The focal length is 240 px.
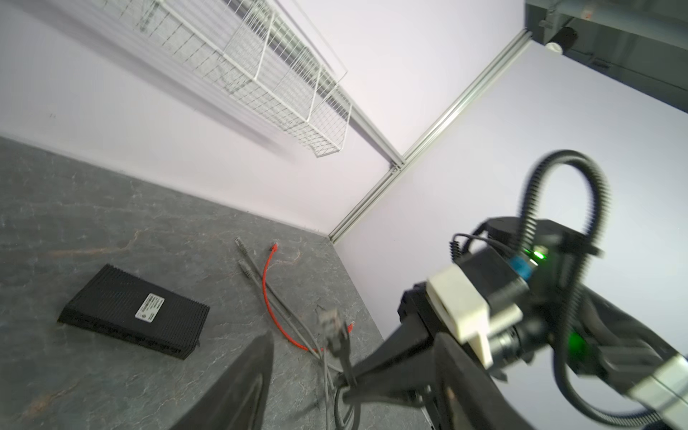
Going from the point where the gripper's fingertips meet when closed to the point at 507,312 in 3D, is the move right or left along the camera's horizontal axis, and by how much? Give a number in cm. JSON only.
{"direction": "right", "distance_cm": 9.6}

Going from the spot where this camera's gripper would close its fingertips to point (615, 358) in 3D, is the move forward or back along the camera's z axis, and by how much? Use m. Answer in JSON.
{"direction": "forward", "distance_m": 0.103}

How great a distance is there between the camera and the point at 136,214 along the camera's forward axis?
1.391 ft

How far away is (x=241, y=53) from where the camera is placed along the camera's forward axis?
455mm

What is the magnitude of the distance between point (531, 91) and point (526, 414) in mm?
853

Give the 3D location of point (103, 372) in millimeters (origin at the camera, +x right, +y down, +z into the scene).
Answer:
(-270, 165, 267)

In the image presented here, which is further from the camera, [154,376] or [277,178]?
[277,178]

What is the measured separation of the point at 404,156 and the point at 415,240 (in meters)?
0.30

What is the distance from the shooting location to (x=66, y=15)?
1.101 ft

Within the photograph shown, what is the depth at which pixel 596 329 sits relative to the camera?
0.21 m

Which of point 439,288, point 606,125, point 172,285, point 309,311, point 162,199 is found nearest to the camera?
point 439,288

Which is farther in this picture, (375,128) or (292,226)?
(292,226)

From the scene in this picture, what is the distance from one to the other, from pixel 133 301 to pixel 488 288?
1.306ft

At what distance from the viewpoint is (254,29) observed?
437mm

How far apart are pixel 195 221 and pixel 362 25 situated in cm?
53.5

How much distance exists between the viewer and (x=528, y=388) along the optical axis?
0.60 metres

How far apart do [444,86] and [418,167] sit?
0.26 meters

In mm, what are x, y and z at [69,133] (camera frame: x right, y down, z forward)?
(-470, -123, 408)

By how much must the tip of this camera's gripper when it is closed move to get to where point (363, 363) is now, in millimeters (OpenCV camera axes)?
(13, 59, 94)

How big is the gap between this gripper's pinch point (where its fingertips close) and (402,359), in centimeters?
11.9

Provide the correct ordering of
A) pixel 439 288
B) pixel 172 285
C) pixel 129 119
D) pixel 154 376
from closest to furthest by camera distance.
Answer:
pixel 439 288, pixel 154 376, pixel 172 285, pixel 129 119

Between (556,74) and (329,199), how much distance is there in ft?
2.62

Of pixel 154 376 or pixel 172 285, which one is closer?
pixel 154 376

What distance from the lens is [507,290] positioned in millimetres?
135

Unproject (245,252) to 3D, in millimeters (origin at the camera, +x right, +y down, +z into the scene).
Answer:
(-232, 87, 549)

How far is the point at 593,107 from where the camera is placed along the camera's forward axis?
676mm

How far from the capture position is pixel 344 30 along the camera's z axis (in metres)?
0.52
